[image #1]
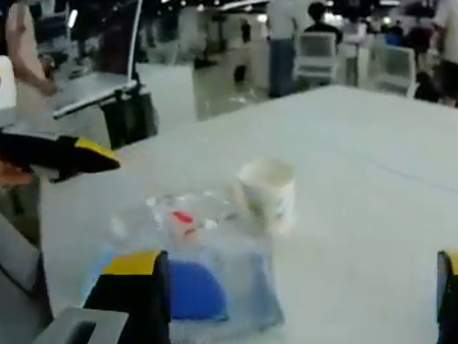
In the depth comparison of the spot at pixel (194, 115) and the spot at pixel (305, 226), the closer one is the spot at pixel (305, 226).
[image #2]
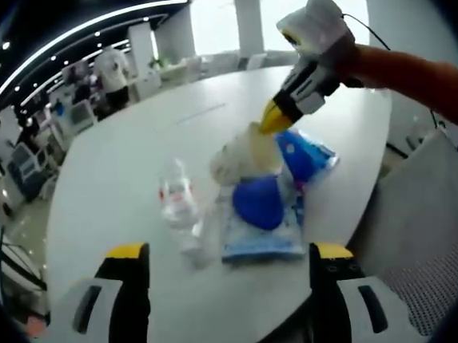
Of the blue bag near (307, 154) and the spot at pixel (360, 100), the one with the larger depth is the spot at pixel (360, 100).
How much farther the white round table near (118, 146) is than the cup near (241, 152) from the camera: 1 foot.
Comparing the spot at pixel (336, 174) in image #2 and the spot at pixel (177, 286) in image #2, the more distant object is the spot at pixel (336, 174) in image #2.
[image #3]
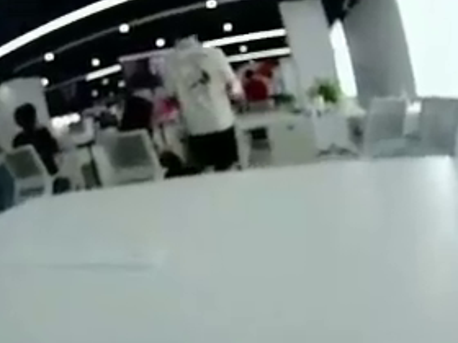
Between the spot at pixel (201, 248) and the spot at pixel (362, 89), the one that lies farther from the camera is the spot at pixel (362, 89).
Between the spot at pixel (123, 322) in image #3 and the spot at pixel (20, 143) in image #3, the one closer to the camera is the spot at pixel (123, 322) in image #3.
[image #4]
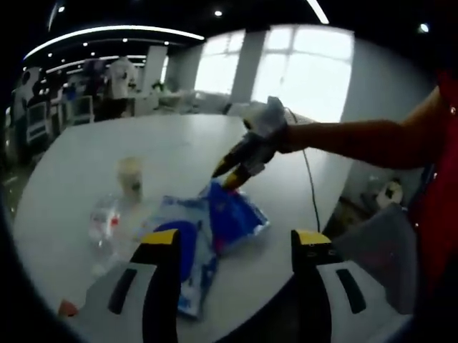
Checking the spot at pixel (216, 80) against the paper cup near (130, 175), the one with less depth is the paper cup near (130, 175).
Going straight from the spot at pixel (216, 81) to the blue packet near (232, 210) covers 13 feet.
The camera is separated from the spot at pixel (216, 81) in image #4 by 11 feet.
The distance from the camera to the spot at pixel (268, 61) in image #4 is 8 feet.
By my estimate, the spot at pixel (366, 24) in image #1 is 9 feet from the camera.
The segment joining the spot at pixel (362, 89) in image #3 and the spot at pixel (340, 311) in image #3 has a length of 19 feet.
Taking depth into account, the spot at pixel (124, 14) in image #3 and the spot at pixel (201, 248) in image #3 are 17 feet apart.
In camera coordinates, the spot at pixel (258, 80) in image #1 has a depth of 15 feet.
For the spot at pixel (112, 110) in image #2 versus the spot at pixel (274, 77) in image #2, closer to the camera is the spot at pixel (274, 77) in image #2.
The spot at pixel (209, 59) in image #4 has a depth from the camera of 12 feet.
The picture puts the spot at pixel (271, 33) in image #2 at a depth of 7 feet.
